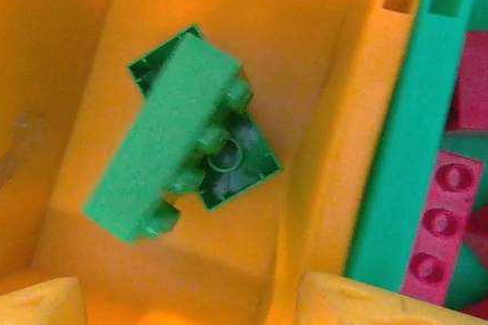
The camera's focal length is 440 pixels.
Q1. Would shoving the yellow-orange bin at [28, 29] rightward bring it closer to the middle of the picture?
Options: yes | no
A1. yes

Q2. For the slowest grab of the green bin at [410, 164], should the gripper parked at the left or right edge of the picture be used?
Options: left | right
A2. left

